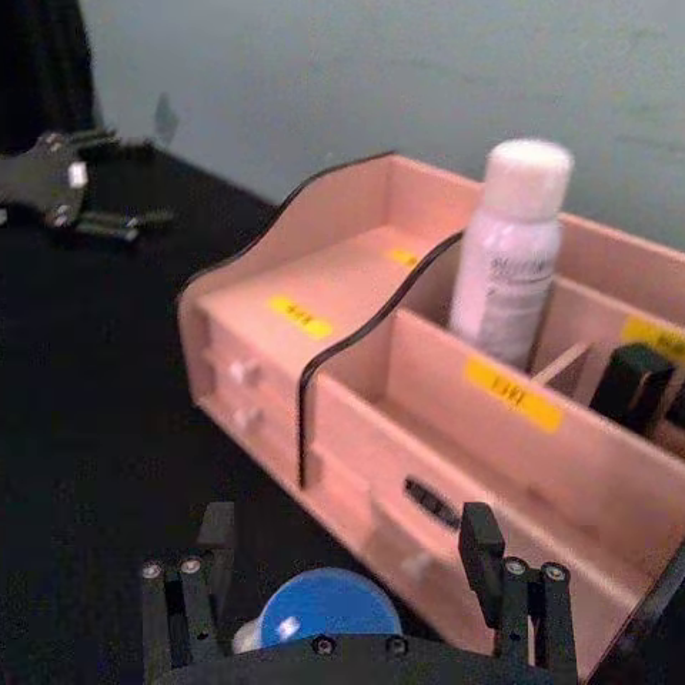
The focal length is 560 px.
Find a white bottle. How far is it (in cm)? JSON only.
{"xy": [514, 256], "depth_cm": 25.1}
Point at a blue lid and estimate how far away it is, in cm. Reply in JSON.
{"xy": [328, 612], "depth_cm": 21.6}
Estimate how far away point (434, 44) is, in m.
0.444
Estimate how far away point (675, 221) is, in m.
0.367
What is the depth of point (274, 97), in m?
0.610
